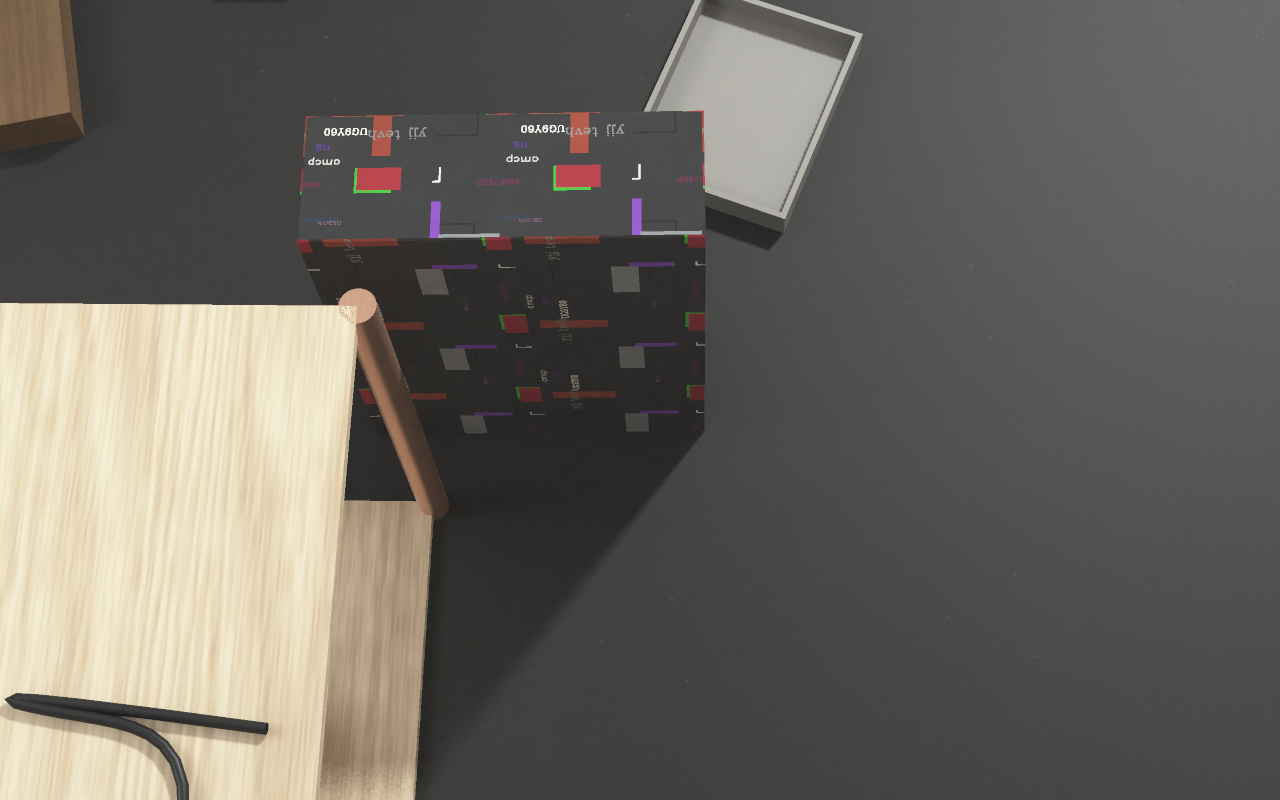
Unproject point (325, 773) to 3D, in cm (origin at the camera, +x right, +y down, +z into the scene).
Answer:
(-14.9, 17.7, 91.4)

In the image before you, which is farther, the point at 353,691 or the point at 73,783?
the point at 353,691

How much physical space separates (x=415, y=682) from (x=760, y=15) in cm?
41.4

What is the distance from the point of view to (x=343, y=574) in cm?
95.1

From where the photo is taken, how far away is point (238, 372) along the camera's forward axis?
0.742m

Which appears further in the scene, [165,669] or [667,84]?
[667,84]

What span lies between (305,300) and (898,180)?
0.322m

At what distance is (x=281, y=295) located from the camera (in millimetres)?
1017

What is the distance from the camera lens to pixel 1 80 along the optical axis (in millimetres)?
1043

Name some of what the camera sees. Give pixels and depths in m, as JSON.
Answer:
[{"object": "tray", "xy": [757, 99], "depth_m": 1.051}]

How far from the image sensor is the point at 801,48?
3.486ft

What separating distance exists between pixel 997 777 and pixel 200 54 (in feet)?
1.901

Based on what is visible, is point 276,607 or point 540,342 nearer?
point 276,607

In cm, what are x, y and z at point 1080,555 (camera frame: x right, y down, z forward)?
(21.7, 7.7, 95.1)

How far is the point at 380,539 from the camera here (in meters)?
0.957

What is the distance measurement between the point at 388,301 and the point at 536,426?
0.158 meters

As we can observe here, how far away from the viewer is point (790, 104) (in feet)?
3.442

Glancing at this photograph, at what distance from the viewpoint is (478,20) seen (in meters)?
1.079
